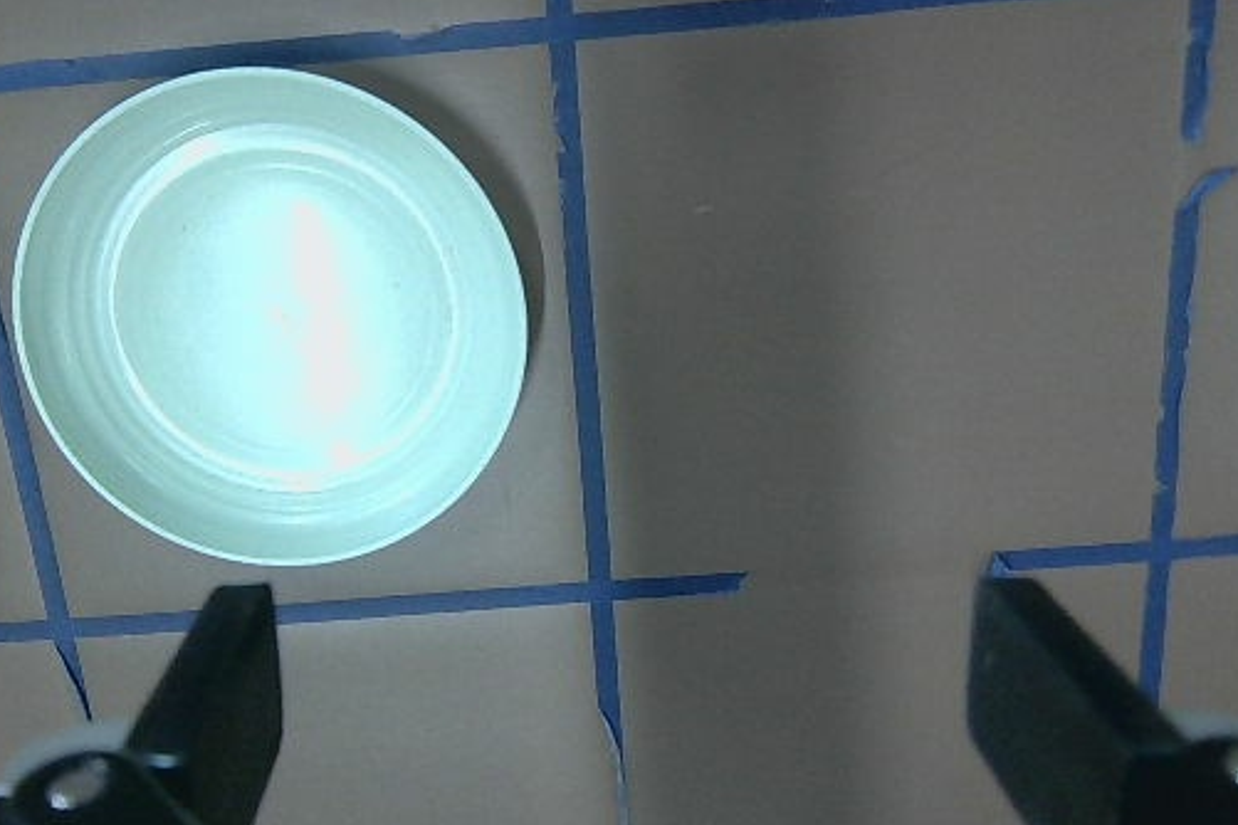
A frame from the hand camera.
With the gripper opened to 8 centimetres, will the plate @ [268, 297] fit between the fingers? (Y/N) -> N.
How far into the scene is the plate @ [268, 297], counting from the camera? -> ~18.1 inches.
